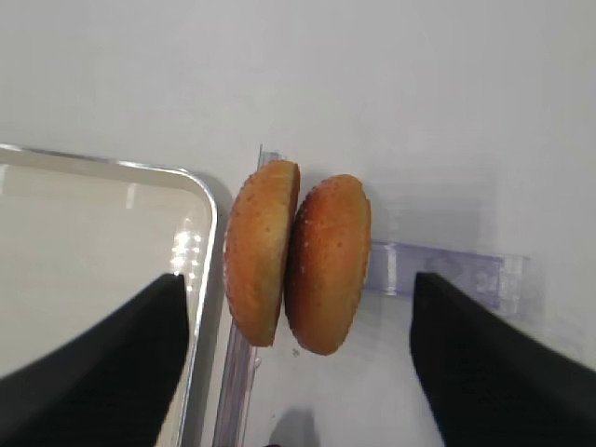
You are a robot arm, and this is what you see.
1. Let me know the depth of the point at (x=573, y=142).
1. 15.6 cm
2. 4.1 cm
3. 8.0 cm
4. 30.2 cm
4
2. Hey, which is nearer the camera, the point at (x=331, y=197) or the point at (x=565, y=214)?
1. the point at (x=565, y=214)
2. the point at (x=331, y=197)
2
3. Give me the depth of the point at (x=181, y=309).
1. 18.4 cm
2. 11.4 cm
2
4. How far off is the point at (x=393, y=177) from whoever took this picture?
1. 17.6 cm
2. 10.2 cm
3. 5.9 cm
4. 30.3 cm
4
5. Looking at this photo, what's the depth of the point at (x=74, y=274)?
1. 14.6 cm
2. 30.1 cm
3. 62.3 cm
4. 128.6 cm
2
